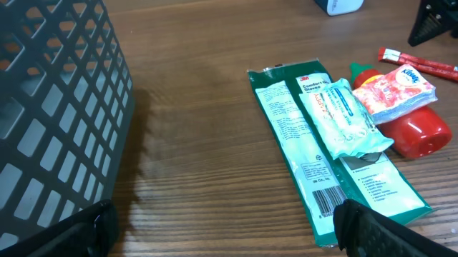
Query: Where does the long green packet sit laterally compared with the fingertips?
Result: right: 16.7 centimeters
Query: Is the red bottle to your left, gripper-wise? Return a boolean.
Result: false
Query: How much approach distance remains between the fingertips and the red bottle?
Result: 17.4 centimeters
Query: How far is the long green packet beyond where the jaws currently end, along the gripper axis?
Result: 15.7 centimeters
